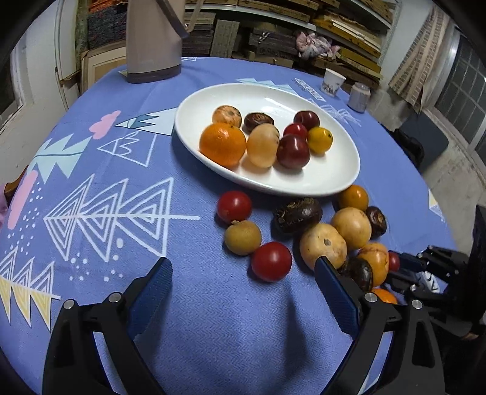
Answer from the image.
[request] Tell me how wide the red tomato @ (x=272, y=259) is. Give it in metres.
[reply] 0.031 m
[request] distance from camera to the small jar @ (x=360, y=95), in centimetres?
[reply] 41.6 cm
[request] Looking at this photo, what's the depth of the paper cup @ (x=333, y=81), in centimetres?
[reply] 44.5 cm
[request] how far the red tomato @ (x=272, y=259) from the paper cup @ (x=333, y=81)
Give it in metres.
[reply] 0.599 m
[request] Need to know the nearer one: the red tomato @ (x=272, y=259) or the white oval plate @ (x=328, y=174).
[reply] the red tomato
